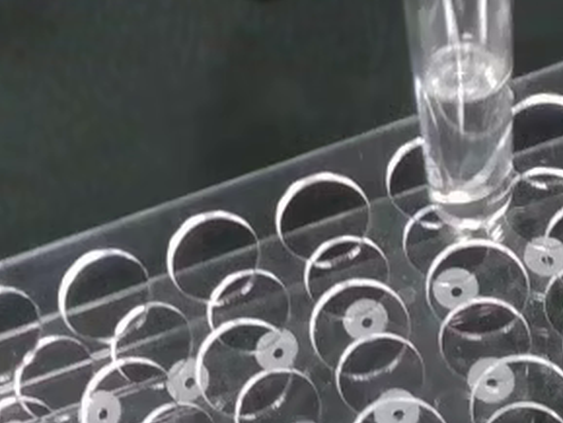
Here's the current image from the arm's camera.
The spot at pixel (207, 94) farther than the spot at pixel (119, 320) by? -> I'd say 4.9 centimetres.
Can you tell if the spot at pixel (36, 332) is more than 10 centimetres away from the camera? Yes or no? -> yes
Report the depth value at the spot at pixel (43, 396). -> The spot at pixel (43, 396) sits about 30.0 centimetres away.
From the camera, how far is the spot at pixel (189, 158)? -> It's 33.3 centimetres away.
Work out how far the spot at pixel (199, 346) is from the camera's viewpoint. -> It's 29.7 centimetres away.
Estimate depth: the spot at pixel (293, 149). -> The depth is 32.9 centimetres.
